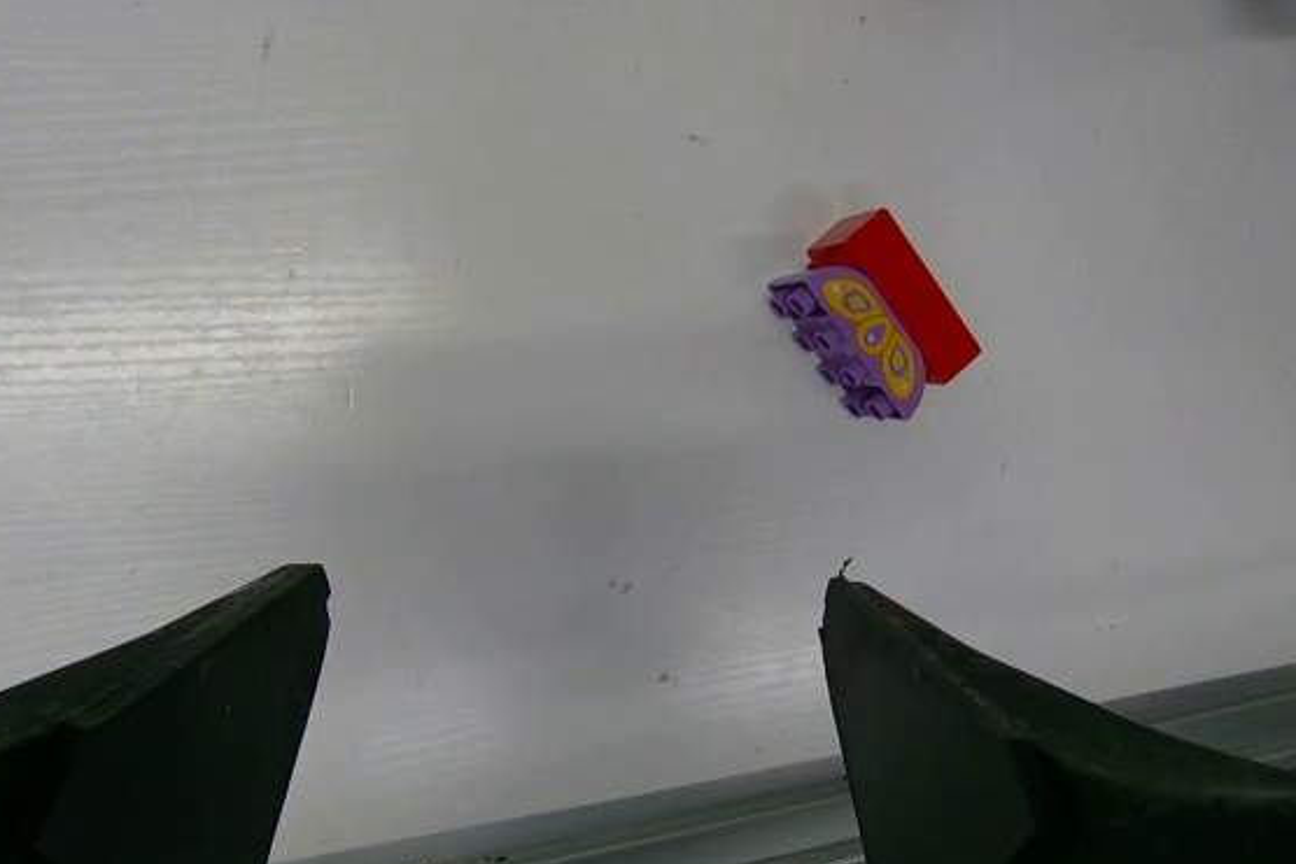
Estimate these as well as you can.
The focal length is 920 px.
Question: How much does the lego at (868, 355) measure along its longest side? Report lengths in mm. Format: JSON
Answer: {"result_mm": 63}

